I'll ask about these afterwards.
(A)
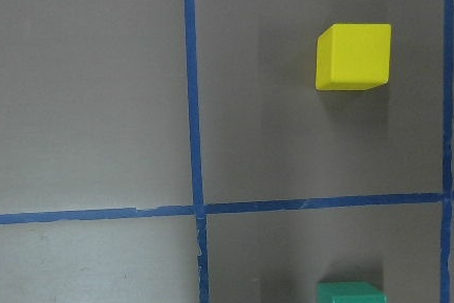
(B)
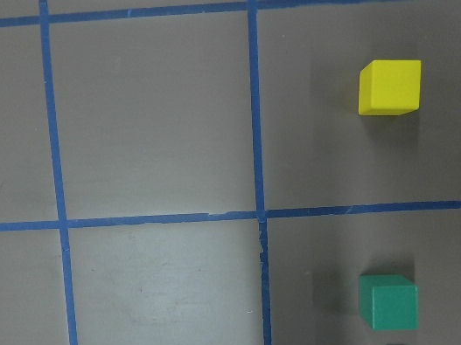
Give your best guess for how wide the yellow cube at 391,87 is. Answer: About 6.3 centimeters
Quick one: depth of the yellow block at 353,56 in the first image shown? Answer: About 41.7 centimeters
